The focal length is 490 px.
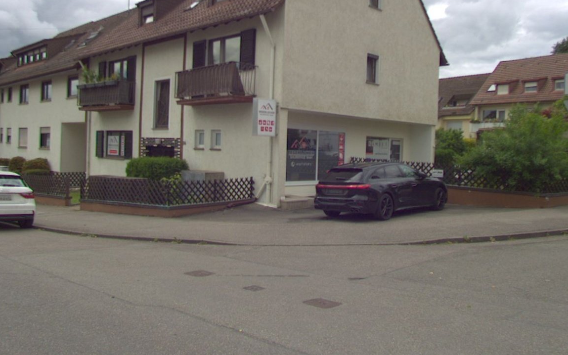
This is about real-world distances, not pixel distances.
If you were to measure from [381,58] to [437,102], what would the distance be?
484 centimetres

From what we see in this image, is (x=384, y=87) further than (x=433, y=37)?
No

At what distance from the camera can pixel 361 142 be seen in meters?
20.0

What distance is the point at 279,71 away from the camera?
15.0 metres

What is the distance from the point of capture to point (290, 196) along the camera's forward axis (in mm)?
15263

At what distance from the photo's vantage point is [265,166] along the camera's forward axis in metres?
15.5

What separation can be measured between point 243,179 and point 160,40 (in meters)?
7.60

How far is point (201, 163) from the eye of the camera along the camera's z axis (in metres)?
17.8

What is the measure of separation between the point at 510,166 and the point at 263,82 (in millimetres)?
7928

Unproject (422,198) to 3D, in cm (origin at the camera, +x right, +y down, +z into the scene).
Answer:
(385, 55, 1398)

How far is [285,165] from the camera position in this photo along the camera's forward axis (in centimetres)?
1547

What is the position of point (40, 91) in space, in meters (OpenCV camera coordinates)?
(-14.61, -5.00, 28.74)

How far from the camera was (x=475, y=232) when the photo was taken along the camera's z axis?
1031 cm

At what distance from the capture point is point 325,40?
53.4ft

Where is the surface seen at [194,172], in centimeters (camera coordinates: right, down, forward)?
(-307, -17, 1676)

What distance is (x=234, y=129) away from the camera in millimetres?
16533

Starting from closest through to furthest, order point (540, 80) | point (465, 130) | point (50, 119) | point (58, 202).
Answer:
point (58, 202), point (50, 119), point (540, 80), point (465, 130)

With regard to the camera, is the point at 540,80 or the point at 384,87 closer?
the point at 384,87

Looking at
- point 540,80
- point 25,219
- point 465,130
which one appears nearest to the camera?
point 25,219

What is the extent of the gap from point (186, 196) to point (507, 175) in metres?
9.76

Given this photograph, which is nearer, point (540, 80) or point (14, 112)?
point (14, 112)

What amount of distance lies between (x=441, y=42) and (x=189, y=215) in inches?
603

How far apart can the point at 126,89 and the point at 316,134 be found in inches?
329
